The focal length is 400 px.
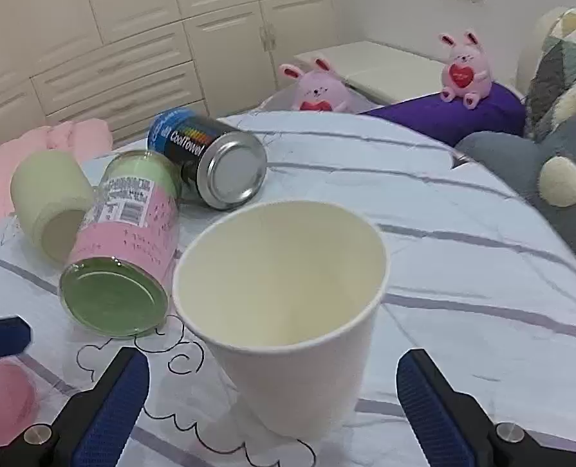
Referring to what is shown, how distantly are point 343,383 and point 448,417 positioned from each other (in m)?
0.06

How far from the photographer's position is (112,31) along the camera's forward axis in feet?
5.13

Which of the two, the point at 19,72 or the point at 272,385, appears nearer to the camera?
the point at 272,385

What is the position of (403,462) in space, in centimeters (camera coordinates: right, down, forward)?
(5.0, 9.6, 14.3)

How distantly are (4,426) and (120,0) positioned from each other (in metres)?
1.89

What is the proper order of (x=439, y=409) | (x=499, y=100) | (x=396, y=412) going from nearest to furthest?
(x=439, y=409)
(x=396, y=412)
(x=499, y=100)

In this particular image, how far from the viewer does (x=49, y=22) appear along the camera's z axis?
4.616 ft

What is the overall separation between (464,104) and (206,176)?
0.66 m

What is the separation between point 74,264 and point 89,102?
6.048ft

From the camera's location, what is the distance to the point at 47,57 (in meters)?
1.49

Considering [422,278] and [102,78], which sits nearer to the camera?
[422,278]

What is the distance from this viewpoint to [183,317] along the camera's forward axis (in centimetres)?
11.5

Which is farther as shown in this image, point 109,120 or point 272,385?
point 109,120

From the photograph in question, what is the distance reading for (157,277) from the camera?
0.690 feet

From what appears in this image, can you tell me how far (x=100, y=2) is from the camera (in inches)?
57.65

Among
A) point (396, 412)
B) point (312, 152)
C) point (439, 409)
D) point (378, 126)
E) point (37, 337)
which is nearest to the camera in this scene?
point (439, 409)

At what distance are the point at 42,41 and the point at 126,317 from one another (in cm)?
187.5

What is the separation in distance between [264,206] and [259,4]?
6.453 ft

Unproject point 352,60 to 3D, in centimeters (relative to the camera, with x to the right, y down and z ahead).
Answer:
(26.0, -69.1, 147.0)

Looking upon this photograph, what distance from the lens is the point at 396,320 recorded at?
20.5 centimetres

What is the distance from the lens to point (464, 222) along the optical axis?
0.844 feet

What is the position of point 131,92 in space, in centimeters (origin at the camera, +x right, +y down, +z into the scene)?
(-75.5, -70.0, 175.4)

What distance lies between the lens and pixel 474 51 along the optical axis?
70.3 centimetres
